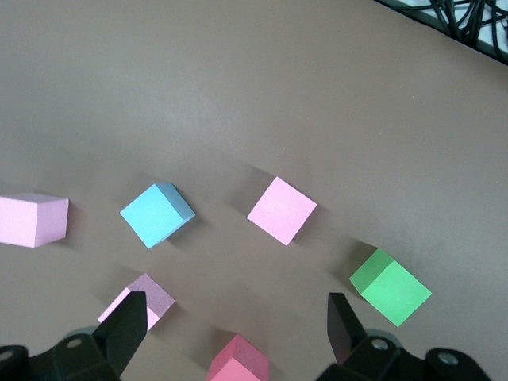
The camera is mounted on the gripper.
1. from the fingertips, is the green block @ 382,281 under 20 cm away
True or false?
false
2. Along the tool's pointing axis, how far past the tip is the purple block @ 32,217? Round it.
approximately 23 cm
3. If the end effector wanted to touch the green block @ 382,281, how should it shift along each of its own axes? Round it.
right: 16 cm, down: 6 cm and forward: 20 cm
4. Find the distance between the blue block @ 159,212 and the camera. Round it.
approximately 38 cm
